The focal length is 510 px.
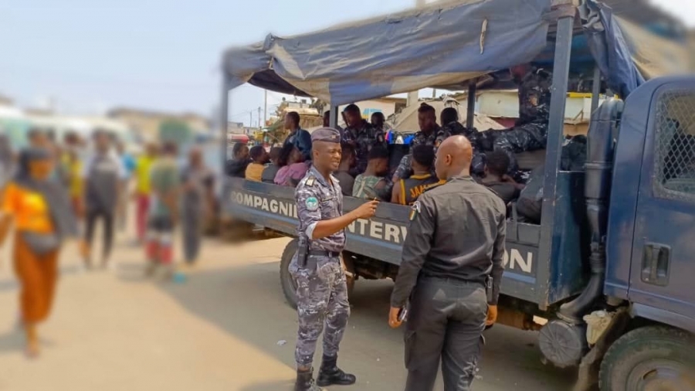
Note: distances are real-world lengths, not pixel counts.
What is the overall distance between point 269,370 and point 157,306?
2950mm

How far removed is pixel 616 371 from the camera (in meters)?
2.72

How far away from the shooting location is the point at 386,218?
368cm

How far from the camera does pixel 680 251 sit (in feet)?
8.00

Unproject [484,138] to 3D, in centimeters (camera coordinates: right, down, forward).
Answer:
(116, -48, 430)

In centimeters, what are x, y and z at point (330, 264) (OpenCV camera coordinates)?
(-10, 41, 300)

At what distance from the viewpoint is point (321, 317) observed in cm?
305

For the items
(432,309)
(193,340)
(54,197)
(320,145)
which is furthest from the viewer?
(320,145)

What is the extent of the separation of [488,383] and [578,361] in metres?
0.81

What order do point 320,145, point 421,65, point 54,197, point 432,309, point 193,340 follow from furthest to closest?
point 421,65, point 320,145, point 432,309, point 193,340, point 54,197

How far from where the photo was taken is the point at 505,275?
3049mm

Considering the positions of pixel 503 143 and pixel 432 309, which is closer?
pixel 432 309

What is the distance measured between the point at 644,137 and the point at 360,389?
2.24 metres

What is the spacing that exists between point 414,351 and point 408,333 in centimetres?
9

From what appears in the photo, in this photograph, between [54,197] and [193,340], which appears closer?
[54,197]

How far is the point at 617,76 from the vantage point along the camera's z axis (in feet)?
9.58

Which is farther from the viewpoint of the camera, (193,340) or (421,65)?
(421,65)

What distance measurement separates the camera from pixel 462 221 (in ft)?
7.87

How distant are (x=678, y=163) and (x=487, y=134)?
187cm

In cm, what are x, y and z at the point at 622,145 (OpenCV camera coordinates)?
(148, -27, 273)

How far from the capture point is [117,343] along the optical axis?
69 cm

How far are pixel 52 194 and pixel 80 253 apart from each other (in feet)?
0.24

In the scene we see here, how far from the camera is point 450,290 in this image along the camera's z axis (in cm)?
244
